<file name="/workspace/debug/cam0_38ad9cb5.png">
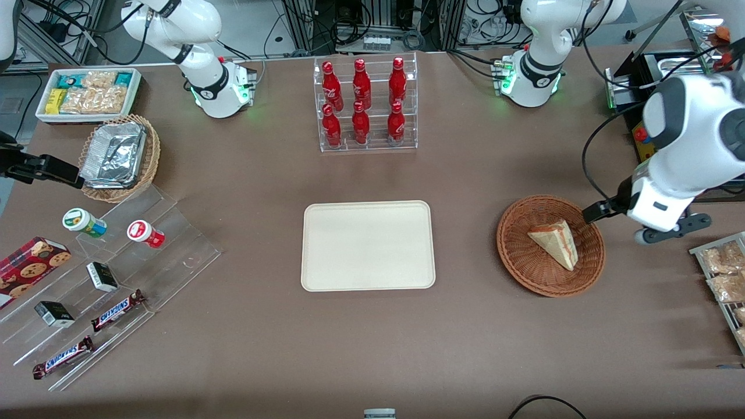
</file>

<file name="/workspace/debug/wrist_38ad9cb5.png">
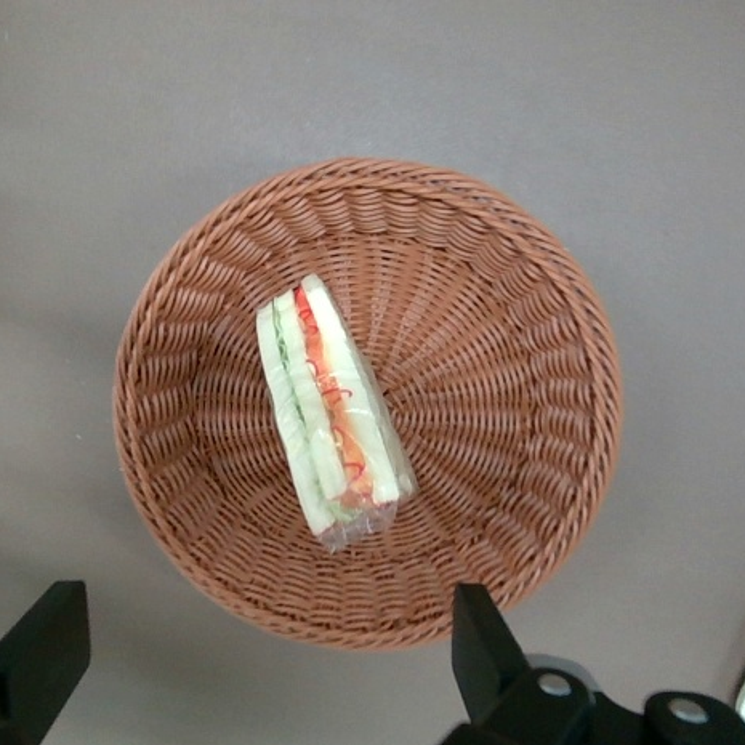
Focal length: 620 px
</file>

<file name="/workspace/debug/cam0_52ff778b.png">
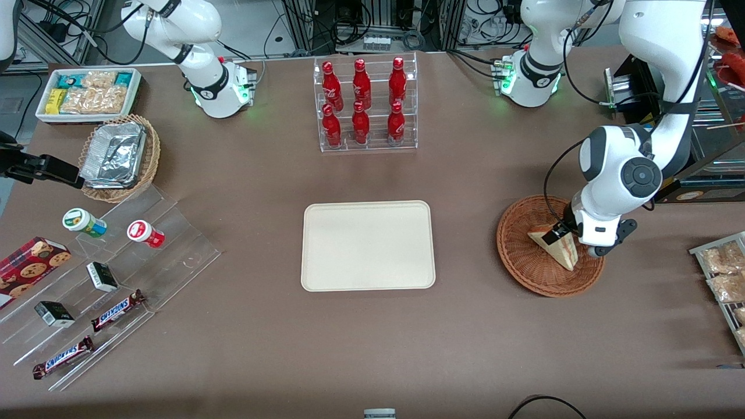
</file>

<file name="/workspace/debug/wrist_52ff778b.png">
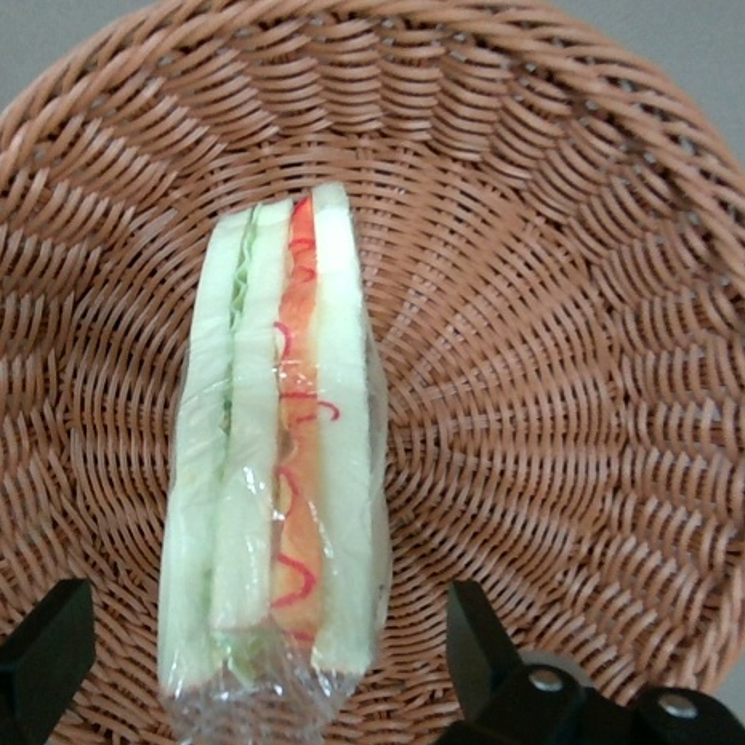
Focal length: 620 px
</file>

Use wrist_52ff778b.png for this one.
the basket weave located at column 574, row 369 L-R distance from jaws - right: 0.11 meters
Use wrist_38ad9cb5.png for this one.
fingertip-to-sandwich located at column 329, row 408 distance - 0.16 meters
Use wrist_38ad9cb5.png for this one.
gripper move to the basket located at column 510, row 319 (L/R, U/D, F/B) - right: 0.13 meters, then up: 0.06 meters, then forward: 0.23 meters
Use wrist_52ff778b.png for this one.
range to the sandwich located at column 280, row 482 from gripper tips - 0.04 meters
